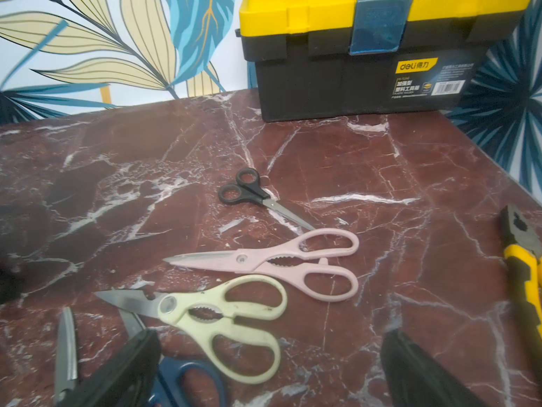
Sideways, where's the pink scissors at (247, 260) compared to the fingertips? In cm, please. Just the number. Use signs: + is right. -2.4
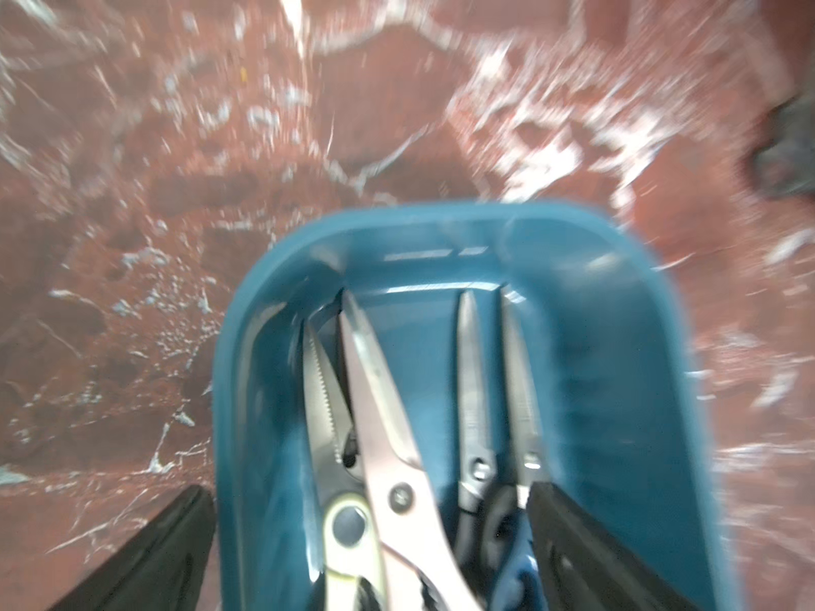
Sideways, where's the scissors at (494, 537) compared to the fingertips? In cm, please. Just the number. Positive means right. +5.6
